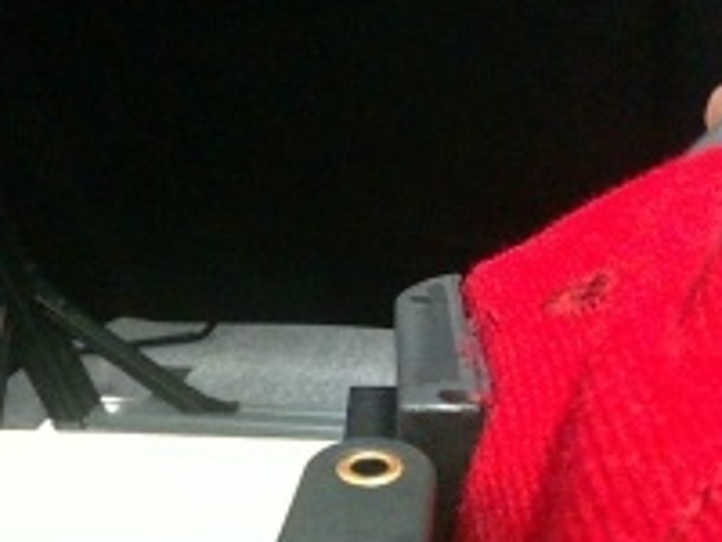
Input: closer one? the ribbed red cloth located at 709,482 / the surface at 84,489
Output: The ribbed red cloth located at 709,482
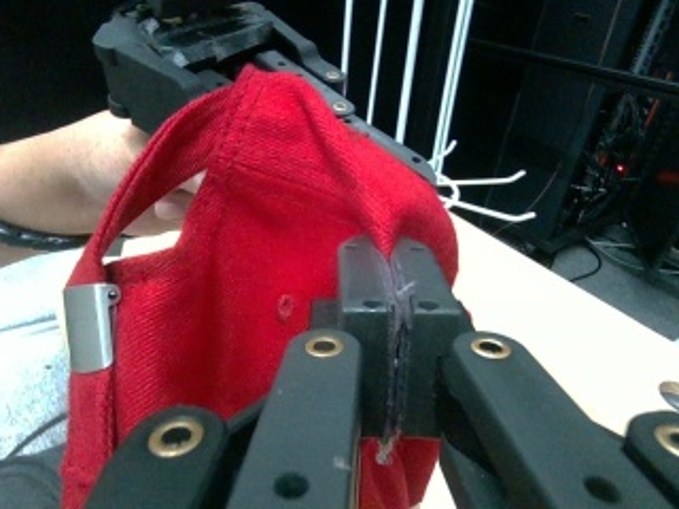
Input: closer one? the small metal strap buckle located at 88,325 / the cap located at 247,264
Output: The small metal strap buckle
